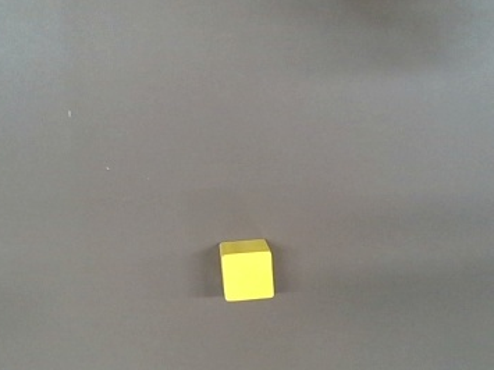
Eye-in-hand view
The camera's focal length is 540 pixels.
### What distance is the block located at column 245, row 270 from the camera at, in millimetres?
536 millimetres from the camera.

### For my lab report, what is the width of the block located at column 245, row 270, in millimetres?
I'd put it at 51 millimetres.

